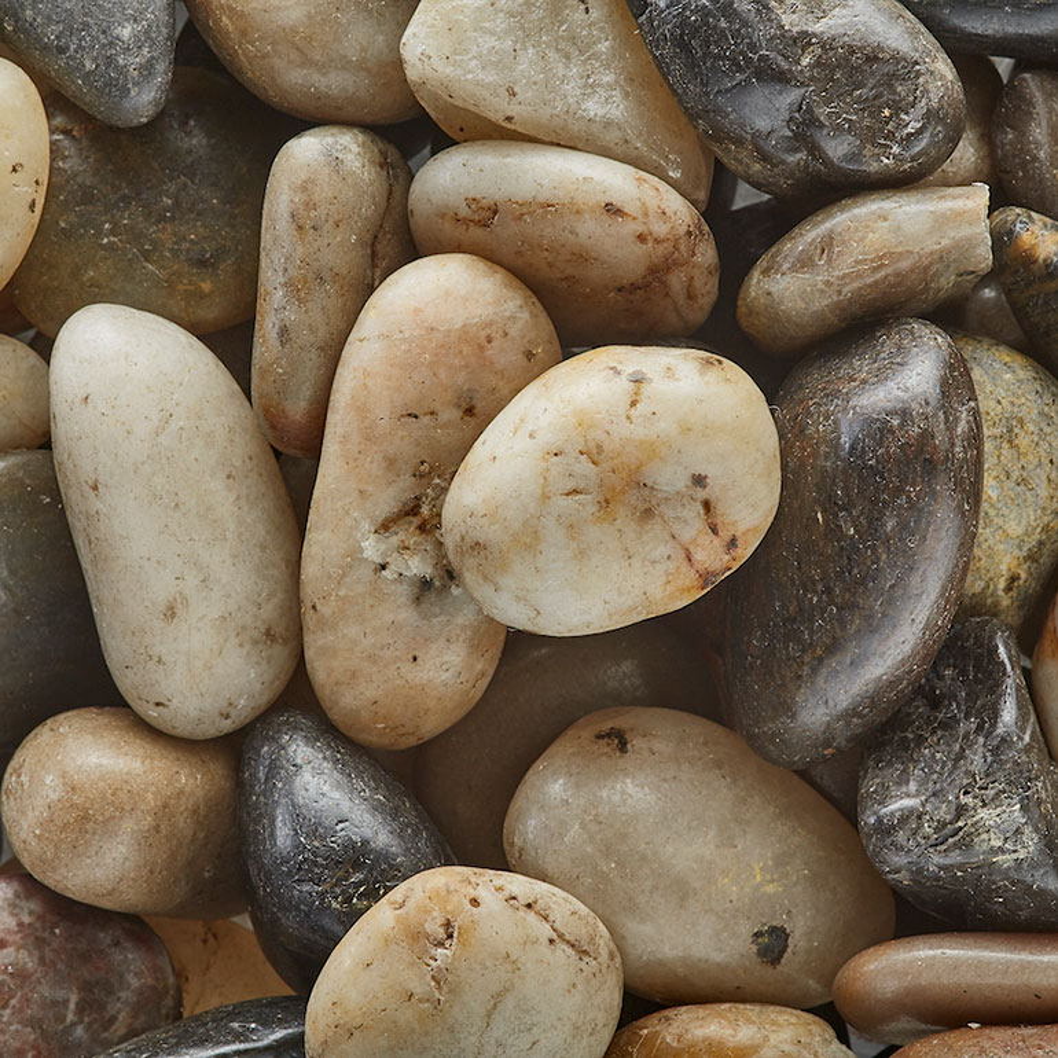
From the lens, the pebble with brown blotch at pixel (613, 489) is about 7.2 in away.
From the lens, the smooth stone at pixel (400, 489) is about 7.8 in away.
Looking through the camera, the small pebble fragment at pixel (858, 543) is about 7.5 in away.
